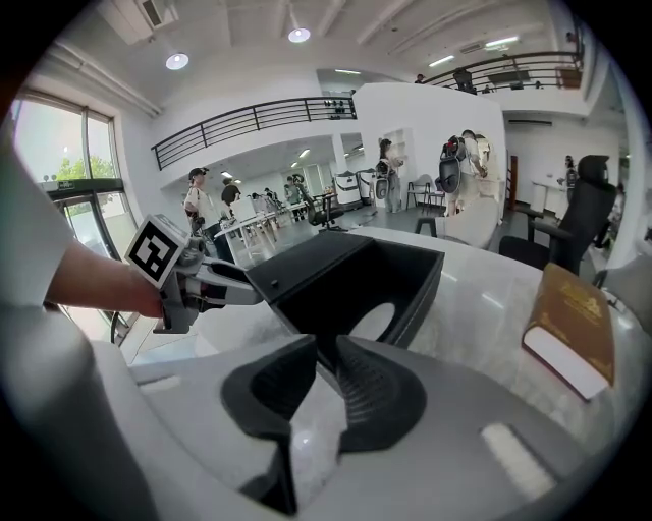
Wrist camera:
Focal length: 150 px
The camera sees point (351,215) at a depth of 3.88 metres.
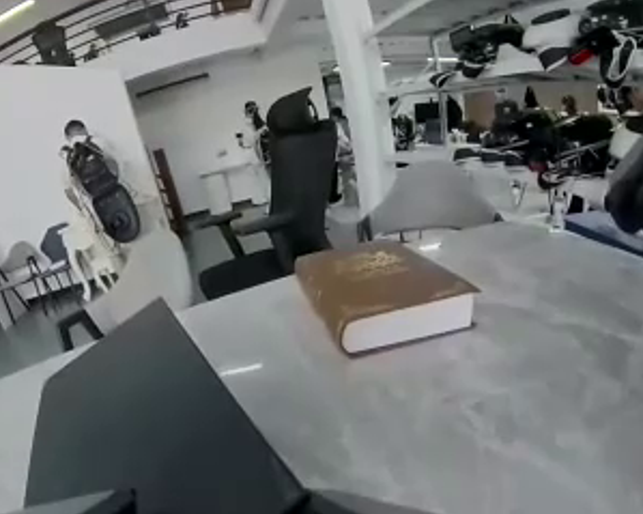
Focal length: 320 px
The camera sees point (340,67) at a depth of 2.55 metres.
